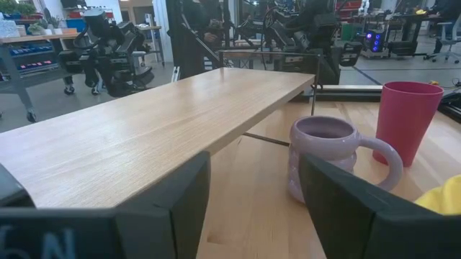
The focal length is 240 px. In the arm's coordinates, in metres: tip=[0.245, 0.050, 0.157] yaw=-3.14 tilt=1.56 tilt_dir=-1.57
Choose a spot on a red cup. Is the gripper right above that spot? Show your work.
Red cup: pixel (410, 98)
Spot straight below the gripper: (251, 216)
Gap right in the image: about 0.258 m
Gap up in the image: about 0.246 m
Image right, in the arm's axes = (cos(yaw), sin(yaw)) = (cos(-3.14), sin(-3.14)) = (-1.000, -0.002)
Image up, in the arm's axes = (-sin(yaw), cos(yaw)) = (0.002, -1.000)
Move = gap right * image right + gap up * image up = 0.258 * (-1.000, -0.002) + 0.246 * (0.002, -1.000) = (-0.258, -0.247) m
New position = tip + move = (0.245, 0.050) + (-0.258, -0.247) = (-0.013, -0.197) m
Distance to move = sqrt((-0.258)^2 + (-0.247)^2) = 0.357 m
Lined up (within 0.02 m)? 0.357 >= 0.02, so no
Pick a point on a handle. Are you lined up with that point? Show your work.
Handle: pixel (372, 143)
Spot straight below the gripper: (251, 216)
Gap right in the image: about 0.162 m
Gap up in the image: about 0.167 m
Image right, in the arm's axes = (cos(yaw), sin(yaw)) = (cos(-3.14), sin(-3.14)) = (-1.000, -0.002)
Image up, in the arm's axes = (-sin(yaw), cos(yaw)) = (0.002, -1.000)
Move = gap right * image right + gap up * image up = 0.162 * (-1.000, -0.002) + 0.167 * (0.002, -1.000) = (-0.162, -0.167) m
New position = tip + move = (0.245, 0.050) + (-0.162, -0.167) = (0.083, -0.117) m
Distance to move = sqrt((-0.162)^2 + (-0.167)^2) = 0.233 m
Lined up (within 0.02 m)? 0.233 >= 0.02, so no
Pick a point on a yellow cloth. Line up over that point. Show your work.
Yellow cloth: pixel (441, 200)
Spot straight below the gripper: (251, 216)
Gap right in the image: about 0.242 m
Gap up in the image: about 0.139 m
Image right, in the arm's axes = (cos(yaw), sin(yaw)) = (cos(-3.14), sin(-3.14)) = (-1.000, -0.002)
Image up, in the arm's axes = (-sin(yaw), cos(yaw)) = (0.002, -1.000)
Move = gap right * image right + gap up * image up = 0.242 * (-1.000, -0.002) + 0.139 * (0.002, -1.000) = (-0.242, -0.139) m
New position = tip + move = (0.245, 0.050) + (-0.242, -0.139) = (0.003, -0.089) m
Distance to move = sqrt((-0.242)^2 + (-0.139)^2) = 0.279 m
Lined up already (within 0.02 m)? 0.279 >= 0.02, so no
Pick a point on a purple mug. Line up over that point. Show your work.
Purple mug: pixel (322, 144)
Spot straight below the gripper: (251, 216)
Gap right in the image: about 0.096 m
Gap up in the image: about 0.157 m
Image right, in the arm's axes = (cos(yaw), sin(yaw)) = (cos(-3.14), sin(-3.14)) = (-1.000, -0.002)
Image up, in the arm's axes = (-sin(yaw), cos(yaw)) = (0.002, -1.000)
Move = gap right * image right + gap up * image up = 0.096 * (-1.000, -0.002) + 0.157 * (0.002, -1.000) = (-0.096, -0.157) m
New position = tip + move = (0.245, 0.050) + (-0.096, -0.157) = (0.149, -0.107) m
Distance to move = sqrt((-0.096)^2 + (-0.157)^2) = 0.184 m
Lined up already (within 0.02 m)? 0.184 >= 0.02, so no
